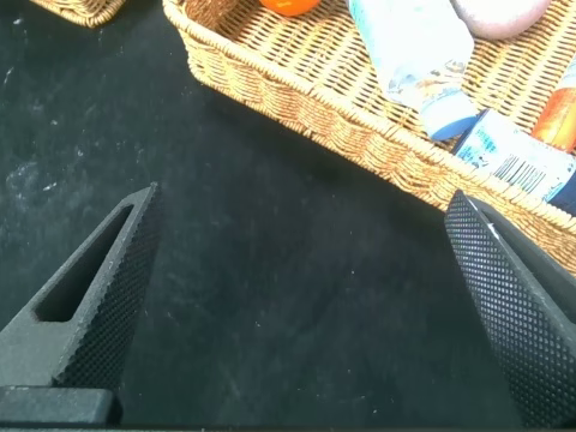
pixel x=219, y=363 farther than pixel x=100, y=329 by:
19 cm
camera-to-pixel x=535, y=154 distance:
24 cm
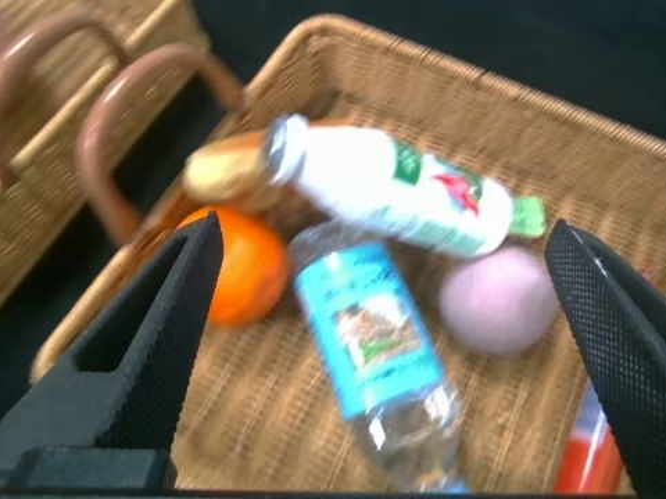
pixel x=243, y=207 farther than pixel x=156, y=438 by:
16 cm
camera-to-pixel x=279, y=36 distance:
41 cm
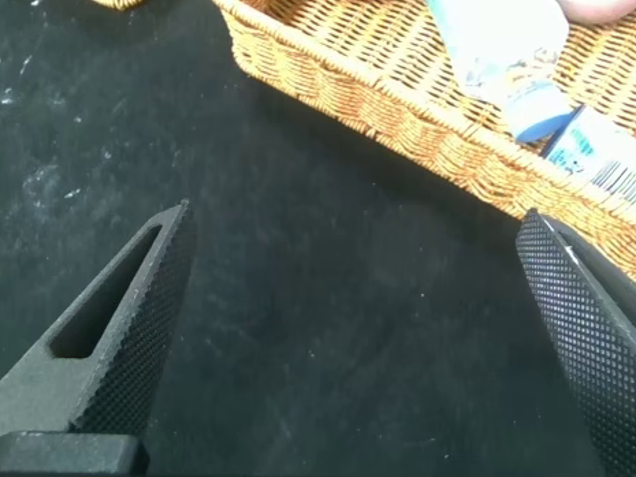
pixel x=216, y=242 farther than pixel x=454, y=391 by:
4 cm
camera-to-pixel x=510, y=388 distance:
25 cm
